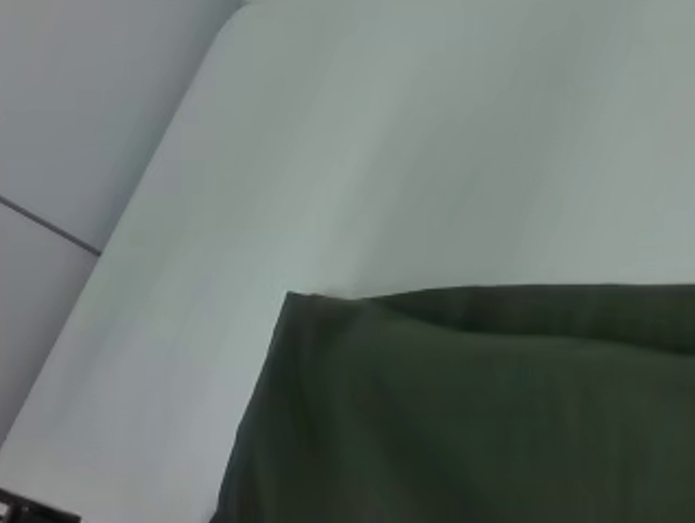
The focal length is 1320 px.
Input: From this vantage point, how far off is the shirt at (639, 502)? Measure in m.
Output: 0.380m
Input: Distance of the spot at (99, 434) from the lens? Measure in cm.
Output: 75.3cm
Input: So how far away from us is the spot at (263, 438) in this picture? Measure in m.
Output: 0.557m
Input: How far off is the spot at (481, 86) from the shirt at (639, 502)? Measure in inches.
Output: 10.0in
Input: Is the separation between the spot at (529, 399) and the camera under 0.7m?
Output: yes
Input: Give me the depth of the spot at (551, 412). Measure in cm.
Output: 42.7cm
